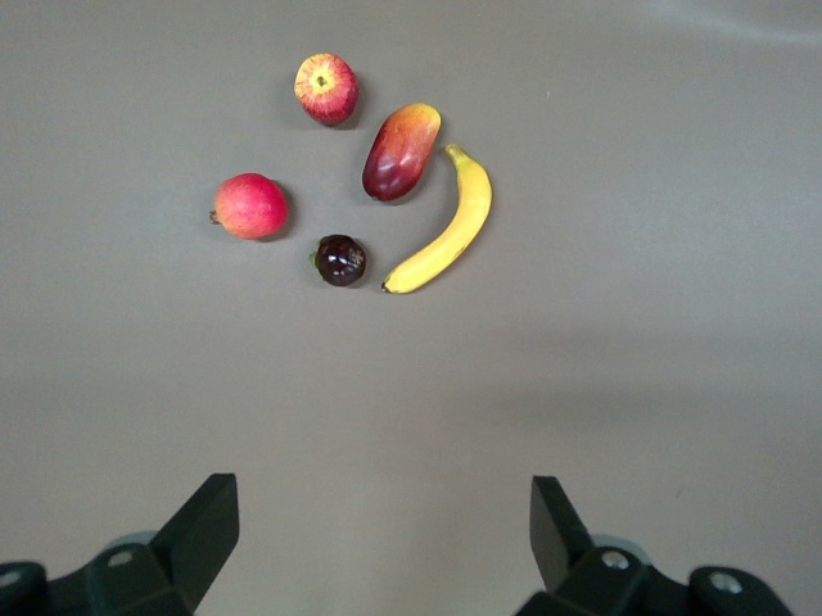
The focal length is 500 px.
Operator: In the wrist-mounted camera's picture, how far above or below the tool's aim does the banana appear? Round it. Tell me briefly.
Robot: Target offset 0.08 metres up.
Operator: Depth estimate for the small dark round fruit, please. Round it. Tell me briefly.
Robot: I'd estimate 0.57 metres.
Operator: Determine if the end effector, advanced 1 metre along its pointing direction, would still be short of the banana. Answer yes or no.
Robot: No
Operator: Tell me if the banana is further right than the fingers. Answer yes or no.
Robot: Yes
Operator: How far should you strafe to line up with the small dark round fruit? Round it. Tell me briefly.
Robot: For the small dark round fruit: 0.08 metres to the left.
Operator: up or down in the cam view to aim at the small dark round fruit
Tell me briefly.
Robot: Up, toward the small dark round fruit.
